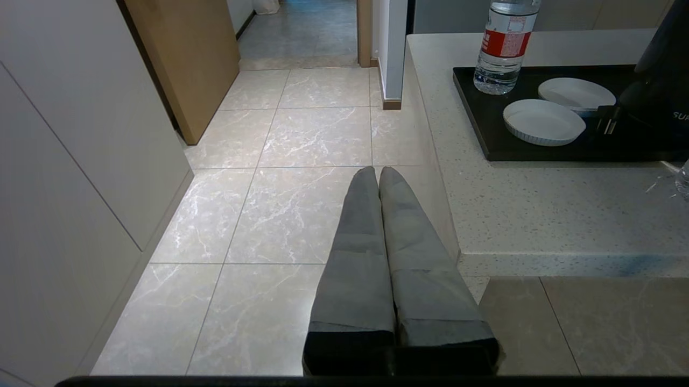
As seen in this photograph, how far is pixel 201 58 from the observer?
215.3cm

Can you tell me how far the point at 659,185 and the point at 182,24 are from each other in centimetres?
218.4

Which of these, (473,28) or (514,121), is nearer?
(514,121)

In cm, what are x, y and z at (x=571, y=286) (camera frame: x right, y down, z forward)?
(79.4, 31.7, 123.4)

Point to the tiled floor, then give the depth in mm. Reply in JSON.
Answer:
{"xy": [301, 140], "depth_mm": 2083}

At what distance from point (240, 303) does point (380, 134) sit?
1261 millimetres

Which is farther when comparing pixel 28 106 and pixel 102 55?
pixel 102 55

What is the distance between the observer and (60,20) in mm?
1012

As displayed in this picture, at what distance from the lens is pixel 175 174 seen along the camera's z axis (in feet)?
5.361

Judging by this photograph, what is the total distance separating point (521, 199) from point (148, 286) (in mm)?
1367

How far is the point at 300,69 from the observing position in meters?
2.896

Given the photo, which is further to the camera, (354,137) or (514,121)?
(354,137)

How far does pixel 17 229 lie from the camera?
2.849 feet

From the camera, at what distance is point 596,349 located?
1.081 m

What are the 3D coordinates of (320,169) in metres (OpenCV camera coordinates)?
(-0.138, -0.144, 1.867)

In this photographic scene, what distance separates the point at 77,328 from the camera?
1.045m

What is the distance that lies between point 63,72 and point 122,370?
36.09 inches

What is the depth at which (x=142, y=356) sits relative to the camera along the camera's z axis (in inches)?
44.30
